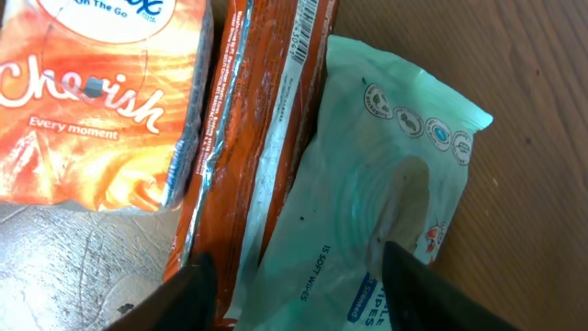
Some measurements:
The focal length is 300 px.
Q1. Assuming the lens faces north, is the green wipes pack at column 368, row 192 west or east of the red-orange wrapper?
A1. East.

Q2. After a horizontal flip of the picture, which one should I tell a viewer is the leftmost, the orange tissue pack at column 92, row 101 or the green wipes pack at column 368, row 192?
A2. The green wipes pack.

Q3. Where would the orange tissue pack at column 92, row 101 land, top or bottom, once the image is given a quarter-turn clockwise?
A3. Top.

